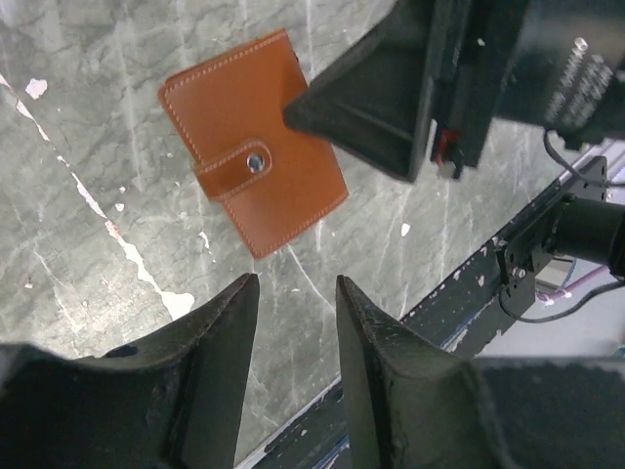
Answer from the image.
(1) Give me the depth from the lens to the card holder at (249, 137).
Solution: 20.2 centimeters.
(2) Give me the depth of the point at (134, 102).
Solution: 18.2 centimeters.
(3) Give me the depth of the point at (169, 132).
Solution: 19.3 centimeters.
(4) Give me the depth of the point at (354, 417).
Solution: 8.7 centimeters.
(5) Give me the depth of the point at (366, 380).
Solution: 7.0 centimeters.
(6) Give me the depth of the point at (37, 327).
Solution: 18.3 centimeters.
